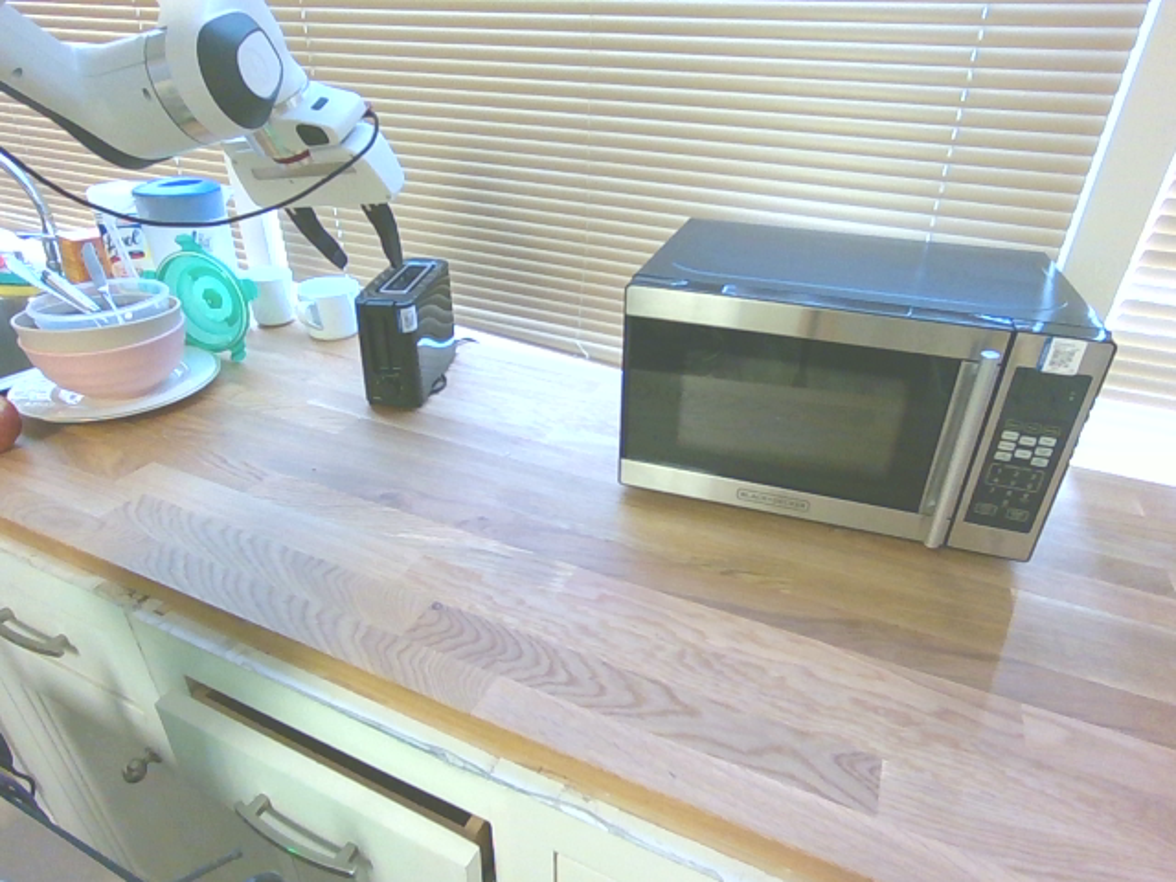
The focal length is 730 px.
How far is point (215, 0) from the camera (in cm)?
61.6
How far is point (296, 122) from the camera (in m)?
0.710
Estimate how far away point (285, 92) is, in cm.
70.4
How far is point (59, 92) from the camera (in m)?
0.581
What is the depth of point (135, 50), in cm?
59.9
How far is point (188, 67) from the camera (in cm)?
58.9
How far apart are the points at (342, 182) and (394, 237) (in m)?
0.088
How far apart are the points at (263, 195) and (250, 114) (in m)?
0.221
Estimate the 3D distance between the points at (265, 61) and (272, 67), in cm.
0.9
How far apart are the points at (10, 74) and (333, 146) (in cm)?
25.8
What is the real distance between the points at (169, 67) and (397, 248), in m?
0.303
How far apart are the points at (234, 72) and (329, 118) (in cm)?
11.4
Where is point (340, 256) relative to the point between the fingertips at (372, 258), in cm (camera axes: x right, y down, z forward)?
-4.1, -0.4, 0.7
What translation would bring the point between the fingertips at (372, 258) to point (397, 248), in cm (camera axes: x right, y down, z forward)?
4.0, -0.2, -3.4
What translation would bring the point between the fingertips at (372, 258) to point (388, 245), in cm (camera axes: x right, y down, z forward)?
3.3, -0.3, -4.6
